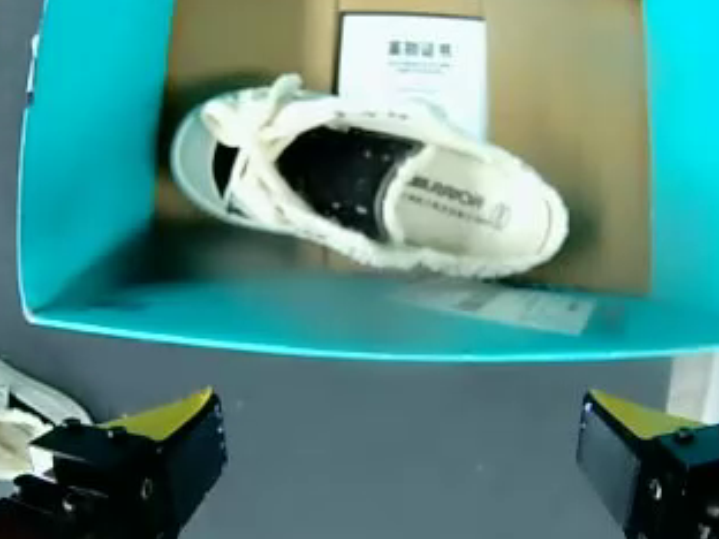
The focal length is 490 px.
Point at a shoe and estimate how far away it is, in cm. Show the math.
Location: (395, 190)
Endpoints: (354, 259), (386, 108)
Span in the image = sqrt((386 - 354)^2 + (259 - 108)^2) = 154 px
Real span ≈ 8.3 cm
Distance from the camera = focal length * real span / span in the image = 490 * 8.3 / 154 = 26.4 cm
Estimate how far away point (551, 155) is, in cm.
34.4
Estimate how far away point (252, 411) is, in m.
0.349
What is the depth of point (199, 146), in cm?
28.5
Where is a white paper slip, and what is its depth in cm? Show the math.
Location: (395, 58)
Endpoints: (338, 68), (486, 78)
Span in the image = sqrt((486 - 338)^2 + (78 - 68)^2) = 148 px
Real span ≈ 10.9 cm
Distance from the camera = focal length * real span / span in the image = 490 * 10.9 / 148 = 36.1 cm
